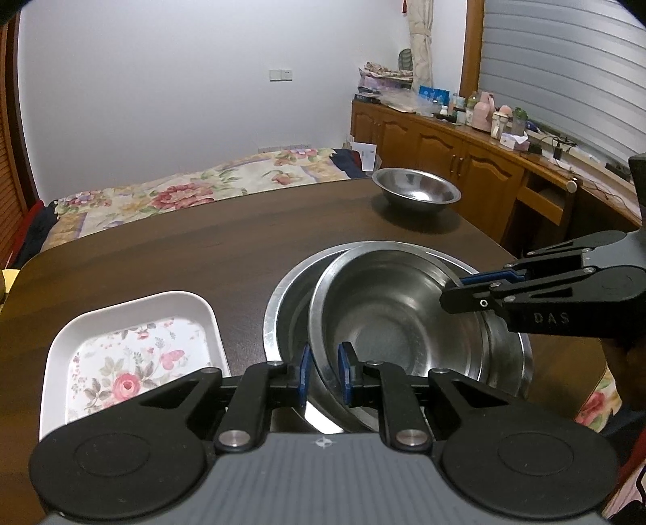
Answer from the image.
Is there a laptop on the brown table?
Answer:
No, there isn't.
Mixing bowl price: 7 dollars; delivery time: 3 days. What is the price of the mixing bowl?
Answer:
The mixing bowl costs 7 dollars.
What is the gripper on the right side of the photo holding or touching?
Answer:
It is gripping the rim of a metal bowl.
Please report the distance between the lens and the floral cover at (181, 194).
Answer:
about 1.06 m
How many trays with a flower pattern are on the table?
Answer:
There is one flower-patterned tray on the table.
Which is farther from the spot the photo was taken from, the wooden cabinet at (466, 164) or the white floral square plate at (129, 355)?
Answer:
the wooden cabinet
Let me know the depth of the larger steel bowl at (282, 299).
Answer:
about 0.18 m
